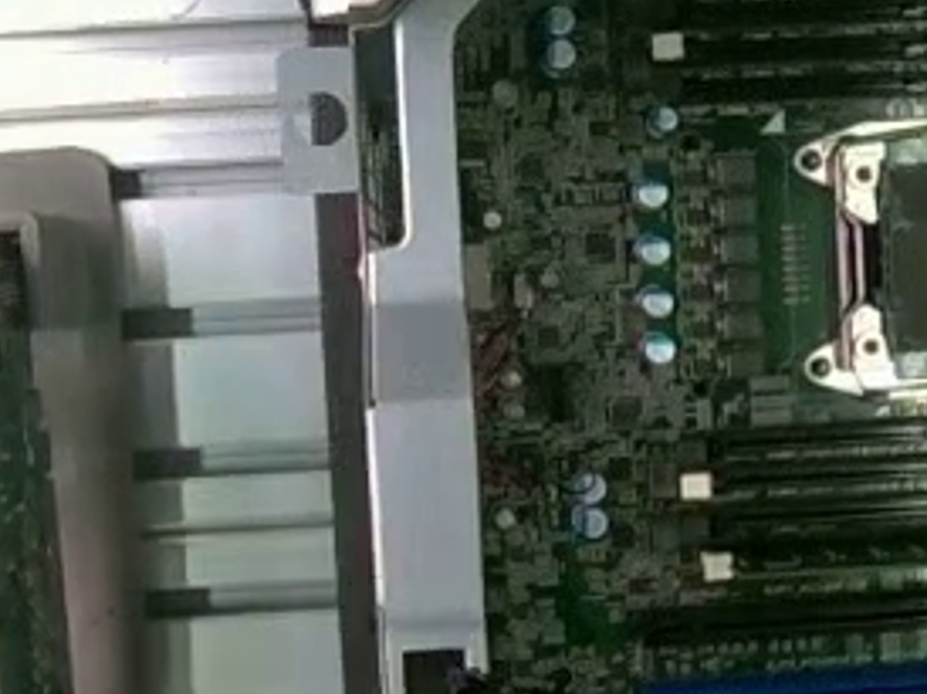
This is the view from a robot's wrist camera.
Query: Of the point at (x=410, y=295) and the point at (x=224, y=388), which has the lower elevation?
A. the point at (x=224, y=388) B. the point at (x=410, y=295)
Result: A.
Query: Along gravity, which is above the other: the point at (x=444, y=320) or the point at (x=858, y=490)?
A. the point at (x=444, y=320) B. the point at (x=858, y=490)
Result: A.
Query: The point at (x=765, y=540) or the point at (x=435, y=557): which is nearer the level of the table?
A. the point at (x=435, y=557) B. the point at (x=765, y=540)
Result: B.
